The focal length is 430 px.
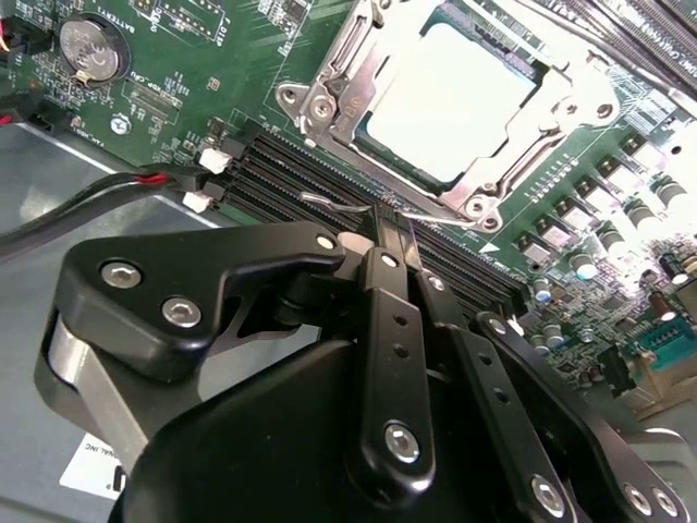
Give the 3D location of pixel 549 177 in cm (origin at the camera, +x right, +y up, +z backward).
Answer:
(7.6, 3.1, -16.2)

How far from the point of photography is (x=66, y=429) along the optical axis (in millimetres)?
109

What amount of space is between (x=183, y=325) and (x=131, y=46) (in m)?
0.128

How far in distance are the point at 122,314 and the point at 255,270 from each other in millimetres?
31

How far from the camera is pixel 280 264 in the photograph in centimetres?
9.9

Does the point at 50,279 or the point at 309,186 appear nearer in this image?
the point at 50,279

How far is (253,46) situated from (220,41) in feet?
0.037

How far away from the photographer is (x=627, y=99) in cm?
14.3

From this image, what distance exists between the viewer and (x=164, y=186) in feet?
0.503

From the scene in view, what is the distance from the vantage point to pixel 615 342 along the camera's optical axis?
21.2cm

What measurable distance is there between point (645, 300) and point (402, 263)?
0.452ft

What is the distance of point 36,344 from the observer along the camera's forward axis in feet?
0.389

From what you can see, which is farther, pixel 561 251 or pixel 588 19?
pixel 561 251

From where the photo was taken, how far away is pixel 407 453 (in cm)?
6.4

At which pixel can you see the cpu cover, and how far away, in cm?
(328, 88), 14.7 cm

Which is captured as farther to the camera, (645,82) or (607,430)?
(645,82)

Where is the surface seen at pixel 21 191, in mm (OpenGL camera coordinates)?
(-114, 24, -149)

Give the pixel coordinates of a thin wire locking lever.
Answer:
(328, 201)

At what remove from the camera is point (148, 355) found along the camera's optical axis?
0.067 m
